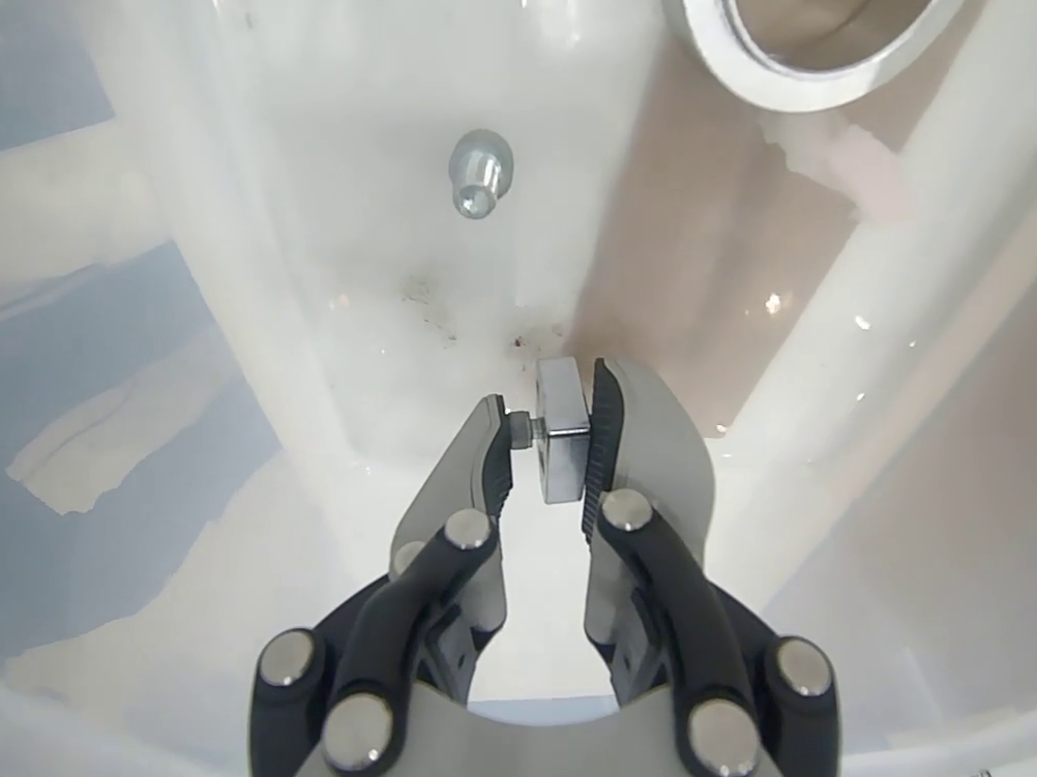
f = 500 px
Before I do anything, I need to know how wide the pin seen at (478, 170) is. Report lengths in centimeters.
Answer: 1.3cm
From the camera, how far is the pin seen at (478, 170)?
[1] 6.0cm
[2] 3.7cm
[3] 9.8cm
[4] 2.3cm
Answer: [3] 9.8cm
